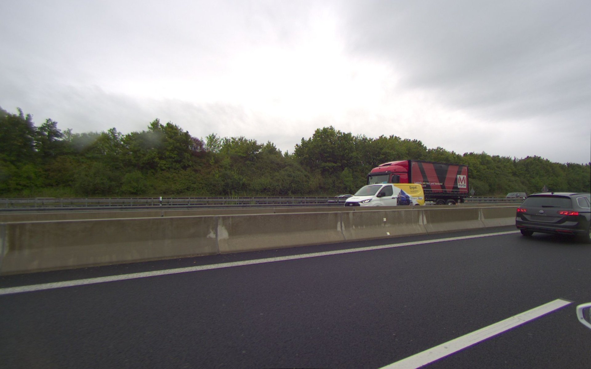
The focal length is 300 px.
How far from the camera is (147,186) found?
4378cm

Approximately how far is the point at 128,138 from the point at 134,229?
4816cm

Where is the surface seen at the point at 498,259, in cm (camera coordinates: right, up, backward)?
(428, -148, -646)

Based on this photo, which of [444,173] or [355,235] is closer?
[355,235]

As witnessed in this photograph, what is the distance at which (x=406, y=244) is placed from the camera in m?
7.87

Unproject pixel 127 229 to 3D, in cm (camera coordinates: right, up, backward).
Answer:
(-330, -80, -587)

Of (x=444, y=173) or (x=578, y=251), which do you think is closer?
(x=578, y=251)

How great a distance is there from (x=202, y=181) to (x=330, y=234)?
4181cm

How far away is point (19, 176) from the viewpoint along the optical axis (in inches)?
1529

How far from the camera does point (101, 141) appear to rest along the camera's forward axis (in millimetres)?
44931

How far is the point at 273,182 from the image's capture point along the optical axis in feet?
165

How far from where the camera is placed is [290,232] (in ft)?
25.2

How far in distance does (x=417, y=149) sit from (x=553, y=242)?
6657 cm

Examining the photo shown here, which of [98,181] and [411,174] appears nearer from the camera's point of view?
[411,174]

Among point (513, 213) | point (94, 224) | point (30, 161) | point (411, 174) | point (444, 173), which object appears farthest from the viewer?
point (30, 161)

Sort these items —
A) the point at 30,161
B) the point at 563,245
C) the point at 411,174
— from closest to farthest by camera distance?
the point at 563,245 → the point at 411,174 → the point at 30,161

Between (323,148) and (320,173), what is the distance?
15.6 feet

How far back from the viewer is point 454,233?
9875 mm

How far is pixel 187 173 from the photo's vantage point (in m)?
47.1

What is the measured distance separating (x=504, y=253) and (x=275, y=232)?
535cm

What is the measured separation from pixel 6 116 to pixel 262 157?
117ft

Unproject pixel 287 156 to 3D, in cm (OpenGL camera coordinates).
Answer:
(-197, 565, -5859)

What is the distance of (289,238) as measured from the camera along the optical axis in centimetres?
759
